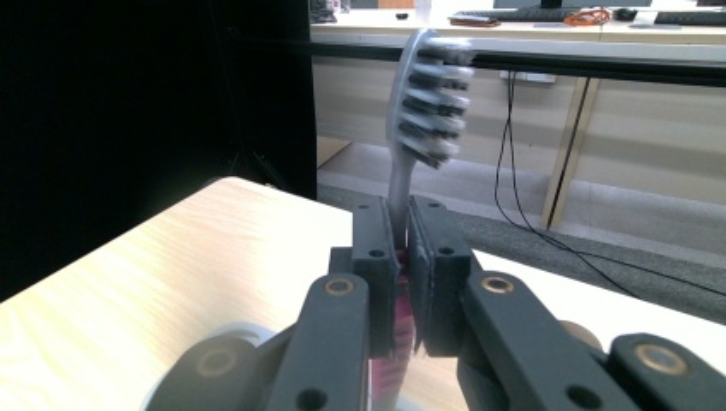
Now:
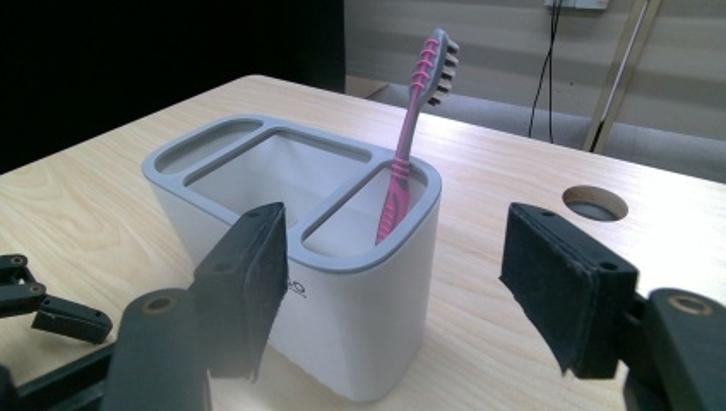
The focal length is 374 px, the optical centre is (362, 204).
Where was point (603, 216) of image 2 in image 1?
hidden
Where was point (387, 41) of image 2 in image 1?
[355, 105]
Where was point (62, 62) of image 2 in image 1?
[25, 156]
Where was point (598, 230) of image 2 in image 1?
hidden
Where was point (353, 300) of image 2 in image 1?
out of view
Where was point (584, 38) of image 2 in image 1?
[538, 106]
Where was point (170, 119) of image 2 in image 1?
[146, 239]
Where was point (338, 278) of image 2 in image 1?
out of view
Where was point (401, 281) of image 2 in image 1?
out of view
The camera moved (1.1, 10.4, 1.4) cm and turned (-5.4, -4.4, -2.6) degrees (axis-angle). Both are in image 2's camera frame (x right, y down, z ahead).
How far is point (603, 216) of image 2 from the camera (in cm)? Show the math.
Same point in image 1: hidden, so can't triangulate
Estimated depth ≈ 32.5 cm
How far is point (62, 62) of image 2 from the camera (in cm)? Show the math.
Same point in image 1: (25, 156)
Lens distortion: small
Without the rotation = (25, 156) rotated by (5.4, 4.4, 2.6) degrees = (72, 110)
Disparity in y = 110 - 62 = 48 px
Pixels from centre = 110 - 204 = -94 px
Depth = (focal length × move down - pixels from centre × move ahead) / disparity = (374 × 10.4 - (-94) × 1.4) / 48 = (3889.6 - (-131.6)) / 48 = 4021.2 / 48 = 83.8 cm
